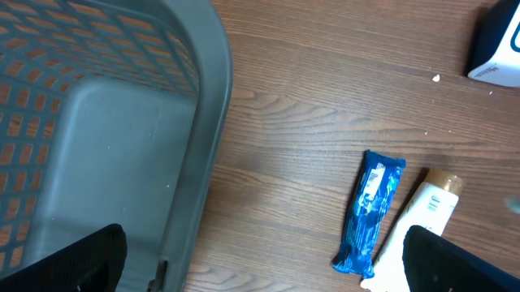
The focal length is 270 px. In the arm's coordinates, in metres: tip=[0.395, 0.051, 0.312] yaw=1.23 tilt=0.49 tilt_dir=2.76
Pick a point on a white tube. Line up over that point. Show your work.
White tube: at (431, 207)
Going straight down, the gripper lands at: (255, 175)
Gap right in the picture ≈ 0.250 m
Gap up in the picture ≈ -0.041 m
Picture right, in the arm's axes = (cos(yaw), sin(yaw)) = (cos(1.23), sin(1.23)) = (0.334, 0.942)
Picture up, in the arm's axes = (-sin(yaw), cos(yaw)) = (-0.942, 0.334)
Move = gap right × picture right + gap up × picture up = 0.250 × (0.334, 0.942) + (-0.041) × (-0.942, 0.334) = (0.122, 0.222) m
Target = tip + move = (0.395, 0.051) + (0.122, 0.222) = (0.517, 0.273) m
Length of the move = √(0.122² + 0.222²) = 0.253 m
Already lined up (within 0.02 m)? 0.253 ≥ 0.02, so no
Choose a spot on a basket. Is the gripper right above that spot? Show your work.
Basket: at (116, 68)
Going straight down, the gripper lands at: (255, 175)
Gap right in the picture ≈ -0.185 m
Gap up in the picture ≈ 0.145 m
Picture right, in the arm's axes = (cos(yaw), sin(yaw)) = (cos(1.23), sin(1.23)) = (0.334, 0.942)
Picture up, in the arm's axes = (-sin(yaw), cos(yaw)) = (-0.942, 0.334)
Move = gap right × picture right + gap up × picture up = -0.185 × (0.334, 0.942) + 0.145 × (-0.942, 0.334) = (-0.198, -0.126) m
Target = tip + move = (0.395, 0.051) + (-0.198, -0.126) = (0.197, -0.075) m
Length of the move = √((-0.198)² + (-0.126)²) = 0.235 m
Lined up (within 0.02 m)? 0.235 ≥ 0.02, so no
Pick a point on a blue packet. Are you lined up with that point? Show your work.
Blue packet: at (383, 169)
Going straight down, the gripper lands at: (255, 175)
Gap right in the picture ≈ 0.188 m
Gap up in the picture ≈ 0.012 m
Picture right, in the arm's axes = (cos(yaw), sin(yaw)) = (cos(1.23), sin(1.23)) = (0.334, 0.942)
Picture up, in the arm's axes = (-sin(yaw), cos(yaw)) = (-0.942, 0.334)
Move = gap right × picture right + gap up × picture up = 0.188 × (0.334, 0.942) + 0.012 × (-0.942, 0.334) = (0.051, 0.181) m
Target = tip + move = (0.395, 0.051) + (0.051, 0.181) = (0.446, 0.232) m
Length of the move = √(0.051² + 0.181²) = 0.188 m
Lined up (within 0.02 m)? 0.188 ≥ 0.02, so no
